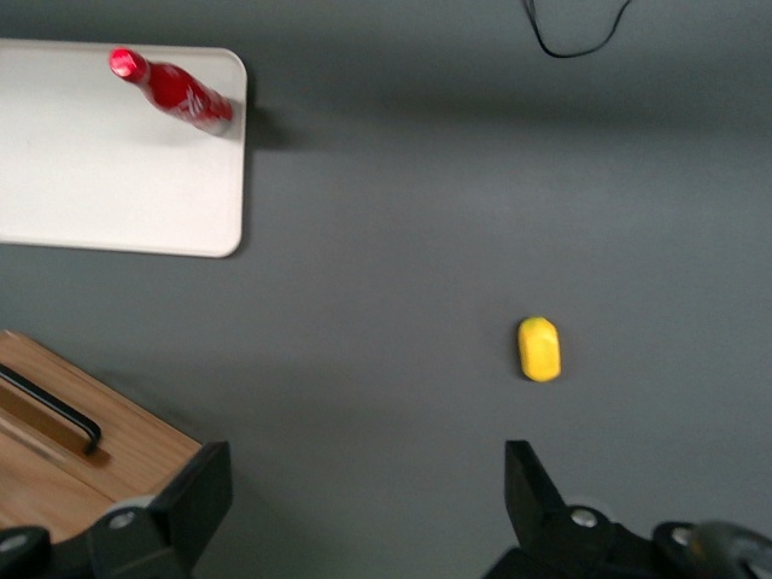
### the spot where the cream-pink tray at (x=109, y=182) is: what camera-relative move (left/right, up/down, forward/back) gets the coke bottle at (x=175, y=89) there?
left: 15.8 centimetres, down: 6.4 centimetres, forward: 14.4 centimetres

### From this view, does the coke bottle appear narrower than 12 centimetres?
yes

### Compared to the cream-pink tray at (x=109, y=182), which way vertically is the wooden two-drawer cabinet at (x=72, y=457) in the image, down or up?
down

### right or left: to end up in the horizontal centre of the frame, which way does the wooden two-drawer cabinet at (x=72, y=457) move?
right

